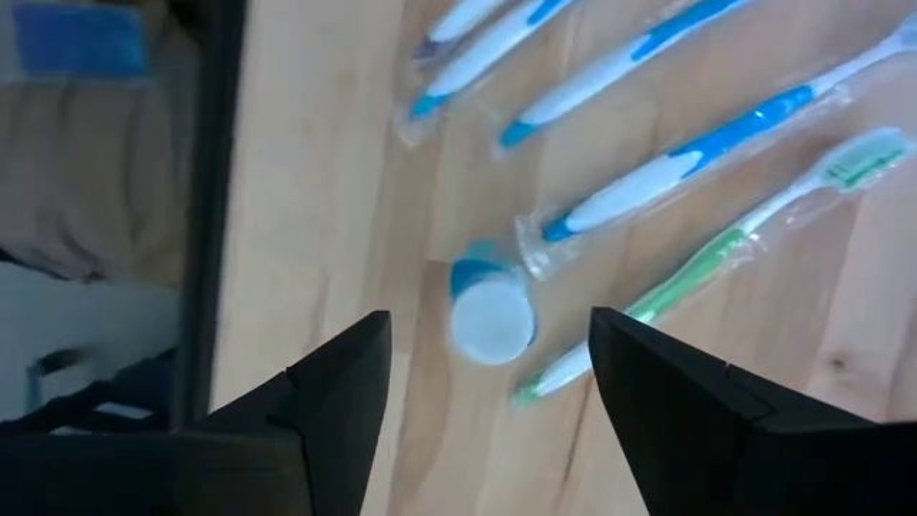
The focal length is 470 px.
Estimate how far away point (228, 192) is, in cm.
22.9
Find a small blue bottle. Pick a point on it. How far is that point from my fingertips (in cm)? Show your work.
Where the fingertips would meet: pixel (501, 333), depth ~ 10.9 cm
Small blue bottle: pixel (490, 311), depth ~ 12.4 cm
Forward = object depth - fingertip depth = 12.4 - 10.9 = 1.5 cm
Right of the fingertips ~ -0.1 cm
Down from the fingertips ~ -0.3 cm
Total distance = sqrt(forward**2 + right**2 + down**2) = sqrt(1.5**2 + (-0.1)**2 + (-0.3)**2) = 1.5 cm
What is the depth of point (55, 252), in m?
0.409
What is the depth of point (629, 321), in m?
0.093
